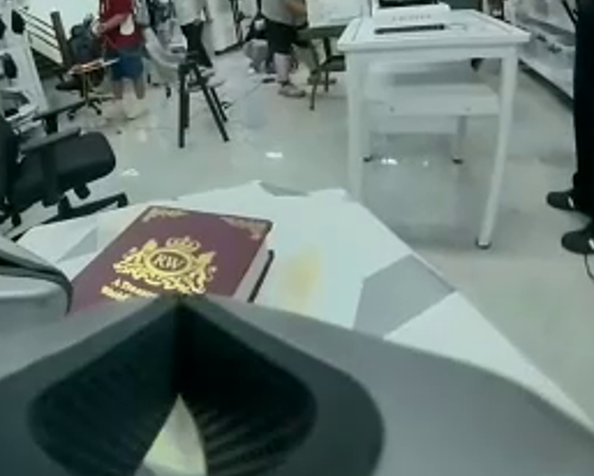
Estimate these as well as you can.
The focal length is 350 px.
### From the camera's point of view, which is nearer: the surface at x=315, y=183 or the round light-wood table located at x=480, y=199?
There isn't a round light-wood table in this view.

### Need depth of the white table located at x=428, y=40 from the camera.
99 cm.

